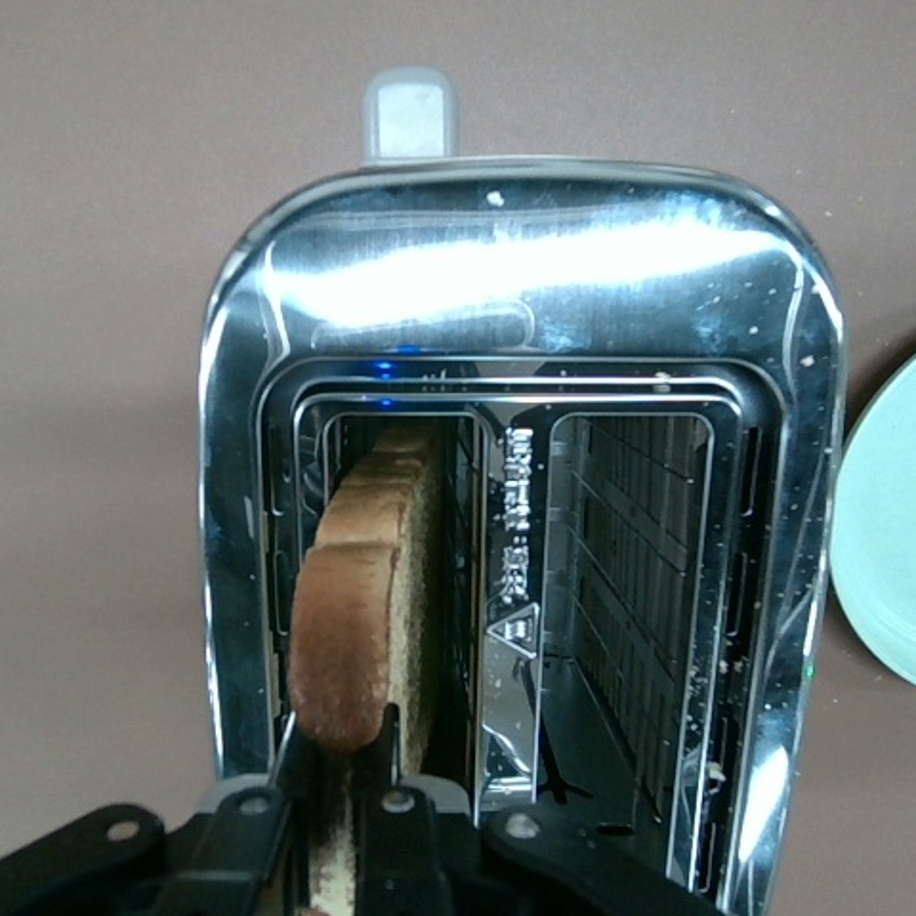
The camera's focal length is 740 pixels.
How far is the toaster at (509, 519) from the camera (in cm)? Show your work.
Real size ≈ 14.8 cm
Edges: (200, 485), (822, 554)
Size in pixels = √((822 − 200)² + (554 − 485)²) = 626 px
Distance from the camera = focal length × real size / size in pixels = 740 × 14.8 / 626 = 17.5 cm
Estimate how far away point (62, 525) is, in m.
0.368
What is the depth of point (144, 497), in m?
0.363
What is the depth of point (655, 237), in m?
0.157
